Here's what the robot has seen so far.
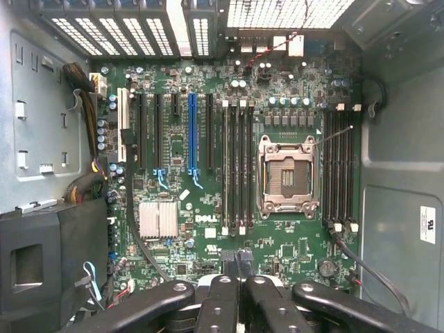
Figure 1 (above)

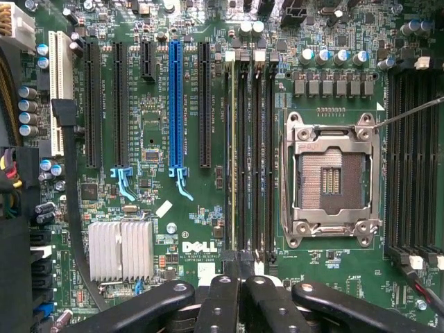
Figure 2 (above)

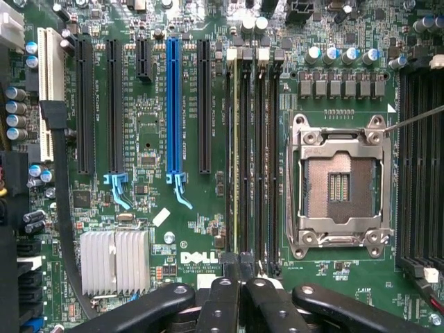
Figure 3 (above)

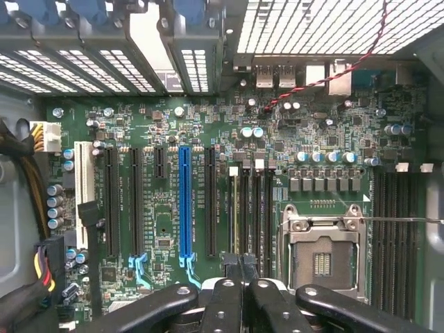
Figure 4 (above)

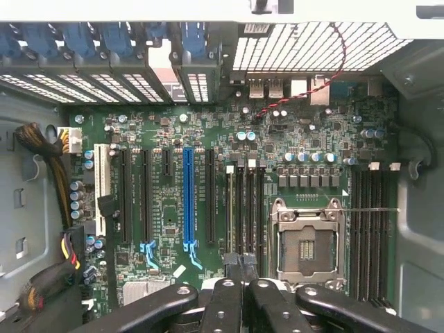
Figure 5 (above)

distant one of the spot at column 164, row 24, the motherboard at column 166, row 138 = The motherboard at column 166, row 138
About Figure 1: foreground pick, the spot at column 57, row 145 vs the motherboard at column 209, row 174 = The spot at column 57, row 145
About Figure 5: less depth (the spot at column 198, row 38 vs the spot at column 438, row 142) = The spot at column 198, row 38
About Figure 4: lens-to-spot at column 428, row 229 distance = 23.5 cm
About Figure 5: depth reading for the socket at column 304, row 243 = 26.9 cm
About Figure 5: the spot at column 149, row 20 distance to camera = 11.4 cm
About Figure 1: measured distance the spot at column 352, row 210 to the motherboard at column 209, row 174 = 18.4 cm
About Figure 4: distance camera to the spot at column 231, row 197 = 22.7 cm
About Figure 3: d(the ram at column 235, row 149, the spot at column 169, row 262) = 9.2 cm
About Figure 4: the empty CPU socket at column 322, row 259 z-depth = 23.2 cm
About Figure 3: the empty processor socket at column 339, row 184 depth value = 19.3 cm
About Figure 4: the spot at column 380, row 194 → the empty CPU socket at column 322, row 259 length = 7.4 cm
